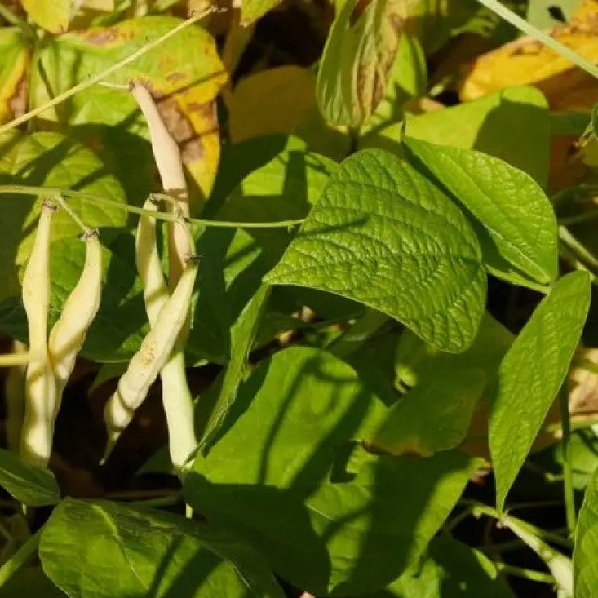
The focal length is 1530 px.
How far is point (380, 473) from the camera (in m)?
0.58
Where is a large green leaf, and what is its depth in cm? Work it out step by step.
Pixel: (317, 481)
Opposite edges: (229, 410), (420, 552)
Apparent size = sqrt((420 - 229)**2 + (552 - 410)**2) = 238 px
True size ~ 9.0 cm
Distance = focal length * true size / apparent size = 1530 * 9.0 / 238 = 57.9 cm
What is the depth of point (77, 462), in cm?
71.2
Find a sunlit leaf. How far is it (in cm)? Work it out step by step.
Pixel: (534, 376)
Opposite edges: (497, 505), (575, 272)
Apparent size = sqrt((575 - 497)**2 + (505 - 272)**2) = 246 px
True size ~ 8.8 cm
Distance = focal length * true size / apparent size = 1530 * 8.8 / 246 = 54.7 cm
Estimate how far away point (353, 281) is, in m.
0.53
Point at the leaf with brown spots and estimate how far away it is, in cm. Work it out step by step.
Pixel: (158, 73)
Opposite edges: (37, 50), (214, 110)
Apparent size = sqrt((214 - 37)**2 + (110 - 50)**2) = 187 px
True size ~ 8.2 cm
Distance = focal length * true size / apparent size = 1530 * 8.2 / 187 = 67.1 cm
